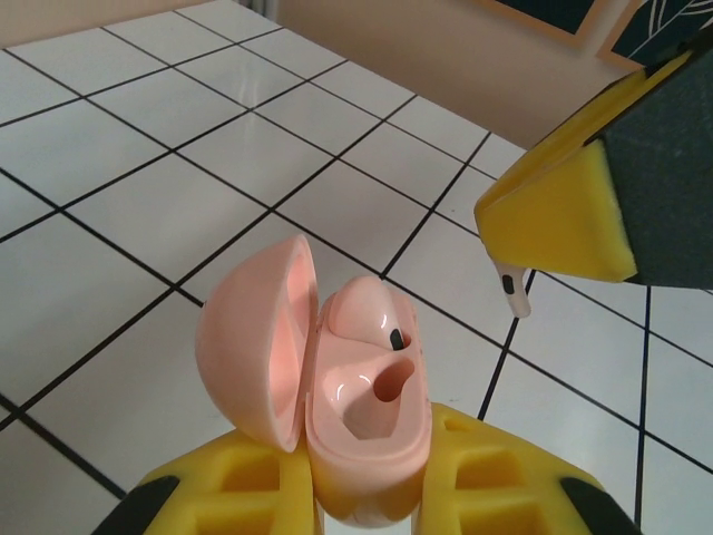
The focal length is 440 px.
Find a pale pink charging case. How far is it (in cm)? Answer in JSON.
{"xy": [279, 373], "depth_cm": 7.0}
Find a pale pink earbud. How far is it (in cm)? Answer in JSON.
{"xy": [362, 312], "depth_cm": 8.3}
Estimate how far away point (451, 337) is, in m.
0.302
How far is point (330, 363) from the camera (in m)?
0.078
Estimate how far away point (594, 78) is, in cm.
49.3
